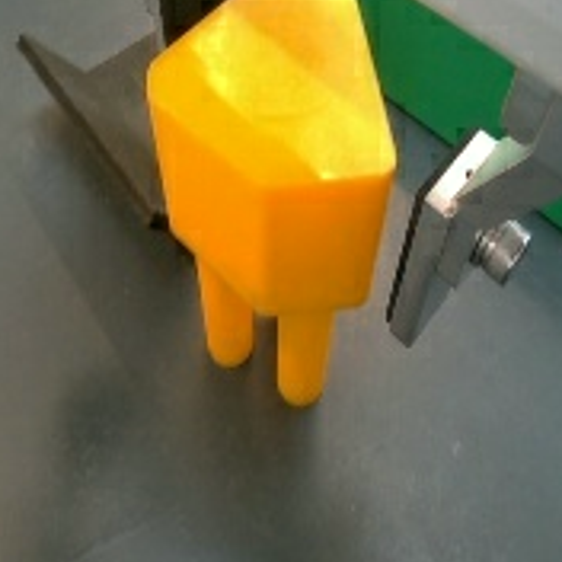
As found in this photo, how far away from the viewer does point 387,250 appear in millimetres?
232

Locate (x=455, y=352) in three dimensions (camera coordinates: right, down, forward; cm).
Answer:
(7.2, 2.2, 20.8)

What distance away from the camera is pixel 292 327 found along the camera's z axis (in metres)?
0.163

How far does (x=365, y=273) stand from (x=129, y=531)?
10.9 cm

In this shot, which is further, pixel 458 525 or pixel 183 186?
pixel 458 525

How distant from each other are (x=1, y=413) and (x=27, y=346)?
2.3cm

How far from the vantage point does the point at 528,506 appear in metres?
0.180

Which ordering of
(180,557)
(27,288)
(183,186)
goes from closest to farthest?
(183,186) < (180,557) < (27,288)

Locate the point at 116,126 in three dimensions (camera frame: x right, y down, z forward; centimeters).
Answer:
(-8.0, -5.6, 23.9)

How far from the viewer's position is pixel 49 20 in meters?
0.309

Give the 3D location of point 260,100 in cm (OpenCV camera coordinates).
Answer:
(-0.5, -3.3, 12.2)

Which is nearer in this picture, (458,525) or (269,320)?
(458,525)

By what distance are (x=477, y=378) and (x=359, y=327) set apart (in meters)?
0.049

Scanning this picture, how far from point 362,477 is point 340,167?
0.104m

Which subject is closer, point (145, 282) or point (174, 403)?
point (174, 403)

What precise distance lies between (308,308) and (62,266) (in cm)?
13.7

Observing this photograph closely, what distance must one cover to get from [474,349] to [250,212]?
131mm

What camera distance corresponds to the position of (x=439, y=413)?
0.196 metres

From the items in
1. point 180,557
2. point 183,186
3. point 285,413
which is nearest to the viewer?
point 183,186

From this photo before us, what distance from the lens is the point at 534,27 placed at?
0.217ft

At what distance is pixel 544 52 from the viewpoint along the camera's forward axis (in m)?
0.067

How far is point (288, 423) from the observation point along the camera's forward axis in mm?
192

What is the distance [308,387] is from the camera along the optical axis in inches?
7.34
